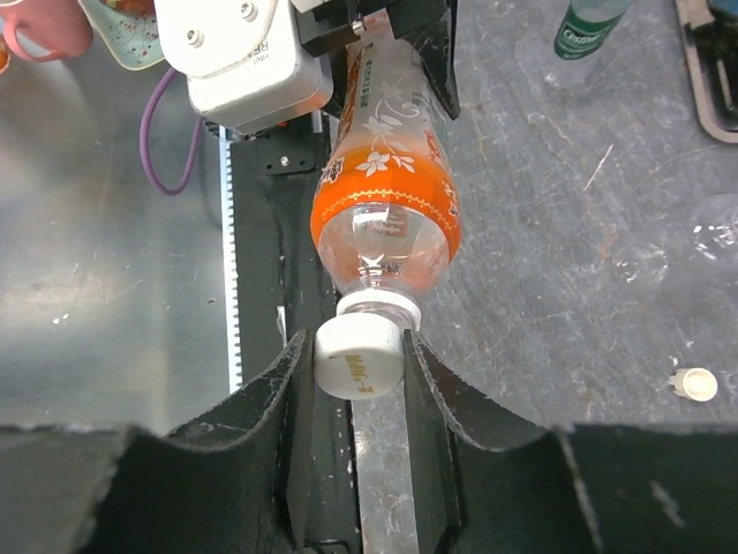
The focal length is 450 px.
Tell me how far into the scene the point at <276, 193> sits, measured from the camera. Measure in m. 0.539
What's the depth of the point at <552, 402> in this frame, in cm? 47.9
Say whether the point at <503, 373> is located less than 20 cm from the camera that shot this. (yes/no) no
